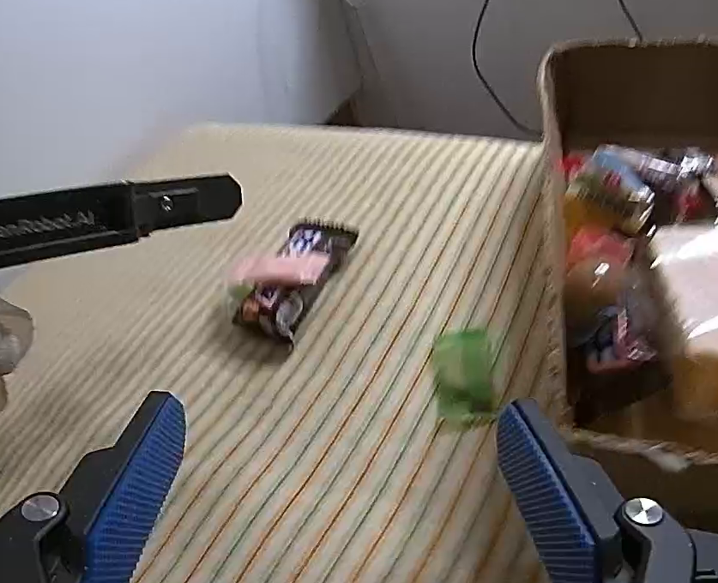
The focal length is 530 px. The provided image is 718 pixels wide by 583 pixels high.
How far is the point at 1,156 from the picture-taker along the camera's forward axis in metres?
0.342

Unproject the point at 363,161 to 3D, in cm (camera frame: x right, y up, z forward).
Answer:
(0.3, 8.5, 34.1)

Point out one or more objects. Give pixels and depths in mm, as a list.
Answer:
- cardboard box (677,86): 262 mm
- green candy (467,369): 209 mm

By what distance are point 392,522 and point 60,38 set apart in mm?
432

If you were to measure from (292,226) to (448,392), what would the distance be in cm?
15.1

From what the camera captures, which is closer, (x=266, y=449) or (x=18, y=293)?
(x=266, y=449)

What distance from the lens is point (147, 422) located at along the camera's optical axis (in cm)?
9.6

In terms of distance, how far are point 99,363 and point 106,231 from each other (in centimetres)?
15.5

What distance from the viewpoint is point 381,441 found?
0.200m

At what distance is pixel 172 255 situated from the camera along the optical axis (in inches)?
12.63

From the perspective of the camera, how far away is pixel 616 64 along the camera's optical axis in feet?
0.885

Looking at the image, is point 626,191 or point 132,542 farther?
point 626,191

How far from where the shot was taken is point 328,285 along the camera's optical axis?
268mm

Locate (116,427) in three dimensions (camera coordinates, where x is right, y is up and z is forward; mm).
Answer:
(-116, -67, 231)

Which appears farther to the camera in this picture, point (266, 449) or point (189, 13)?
point (189, 13)

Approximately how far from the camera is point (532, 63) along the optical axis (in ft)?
1.782

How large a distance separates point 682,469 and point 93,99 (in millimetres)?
478

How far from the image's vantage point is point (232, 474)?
202 millimetres
